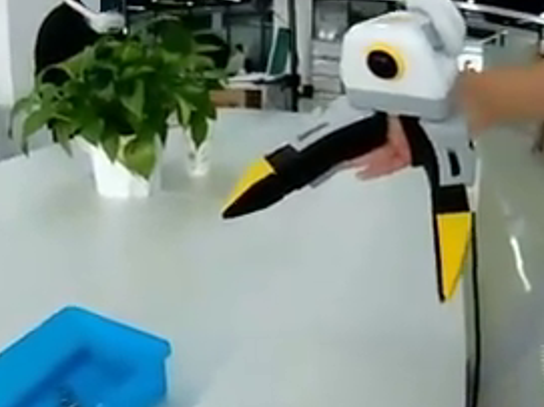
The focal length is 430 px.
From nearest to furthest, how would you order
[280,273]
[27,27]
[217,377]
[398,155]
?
[398,155]
[217,377]
[280,273]
[27,27]

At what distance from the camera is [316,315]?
0.458m

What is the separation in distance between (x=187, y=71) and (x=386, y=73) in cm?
51.6

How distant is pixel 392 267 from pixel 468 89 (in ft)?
1.061

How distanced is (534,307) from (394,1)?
470.1cm

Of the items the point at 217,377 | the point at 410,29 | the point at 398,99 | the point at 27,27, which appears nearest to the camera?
the point at 410,29

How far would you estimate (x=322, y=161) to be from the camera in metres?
0.298

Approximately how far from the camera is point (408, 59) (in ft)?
0.815

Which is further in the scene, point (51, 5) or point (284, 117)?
point (51, 5)

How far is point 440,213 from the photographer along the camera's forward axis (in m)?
0.251

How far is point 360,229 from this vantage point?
0.687m

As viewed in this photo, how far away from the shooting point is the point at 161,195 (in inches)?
31.61

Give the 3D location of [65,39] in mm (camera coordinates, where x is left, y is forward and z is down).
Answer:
(749, 1369, -637)

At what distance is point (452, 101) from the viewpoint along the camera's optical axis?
266 millimetres

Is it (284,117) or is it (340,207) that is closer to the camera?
(340,207)

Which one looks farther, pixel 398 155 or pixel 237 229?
pixel 237 229

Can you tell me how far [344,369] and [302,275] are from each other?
17.9 centimetres

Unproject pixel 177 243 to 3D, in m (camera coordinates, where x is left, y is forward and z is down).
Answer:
(0.138, 0.609, 0.058)

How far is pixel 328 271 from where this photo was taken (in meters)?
0.552

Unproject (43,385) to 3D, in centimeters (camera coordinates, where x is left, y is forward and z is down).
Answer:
(20.1, 31.2, 16.3)

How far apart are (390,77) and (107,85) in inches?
21.19

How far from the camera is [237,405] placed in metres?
0.325

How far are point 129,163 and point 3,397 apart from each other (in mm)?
471
